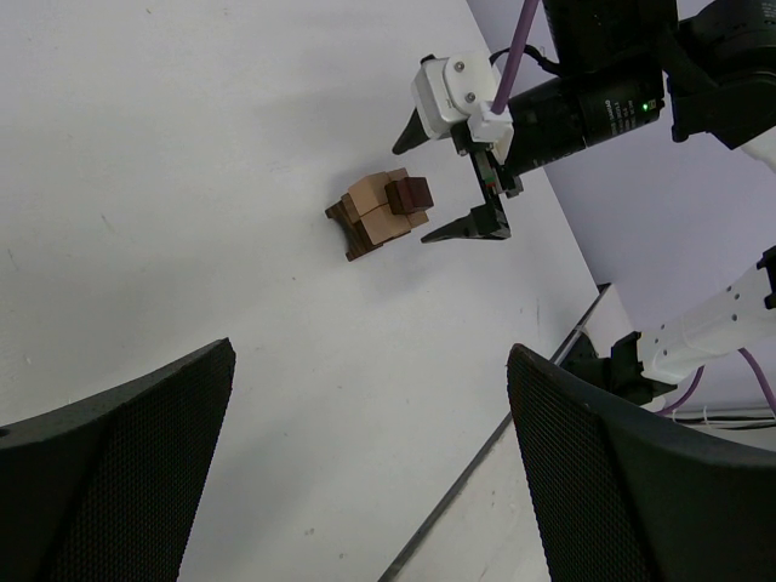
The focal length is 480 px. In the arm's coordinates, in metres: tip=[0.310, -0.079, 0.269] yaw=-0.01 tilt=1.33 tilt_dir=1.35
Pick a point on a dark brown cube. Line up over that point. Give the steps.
Dark brown cube: at (408, 194)
Where the gripper would land: (147, 417)
Gap right in the picture ≈ 0.163 m
Gap up in the picture ≈ 0.207 m
Picture right, in the arm's axes = (cos(yaw), sin(yaw)) = (cos(-0.01), sin(-0.01)) = (1.000, -0.010)
Picture up, in the arm's axes = (-sin(yaw), cos(yaw)) = (0.010, 1.000)
Move = gap right × picture right + gap up × picture up = 0.163 × (1.000, -0.010) + 0.207 × (0.010, 1.000) = (0.165, 0.205) m
New position = tip + move = (0.310, -0.079) + (0.165, 0.205) = (0.475, 0.126) m
Length of the move = √(0.165² + 0.205²) = 0.263 m
Already lined up (within 0.02 m)? 0.263 ≥ 0.02, so no
